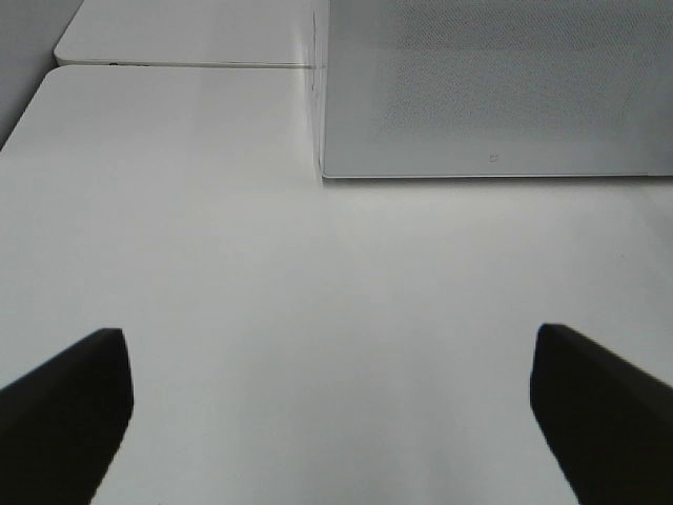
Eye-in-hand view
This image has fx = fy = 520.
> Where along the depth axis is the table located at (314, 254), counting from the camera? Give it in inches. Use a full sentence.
The distance from the camera to the table located at (314, 254) is 17.5 in.
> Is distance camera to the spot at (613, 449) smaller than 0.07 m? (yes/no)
No.
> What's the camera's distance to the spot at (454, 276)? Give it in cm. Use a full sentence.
The z-distance from the camera to the spot at (454, 276) is 43.0 cm.
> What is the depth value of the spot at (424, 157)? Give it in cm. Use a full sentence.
Looking through the camera, the spot at (424, 157) is about 47.2 cm away.
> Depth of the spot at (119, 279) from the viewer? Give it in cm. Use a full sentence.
The depth of the spot at (119, 279) is 42.5 cm.
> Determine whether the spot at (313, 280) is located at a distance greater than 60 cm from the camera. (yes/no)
No.
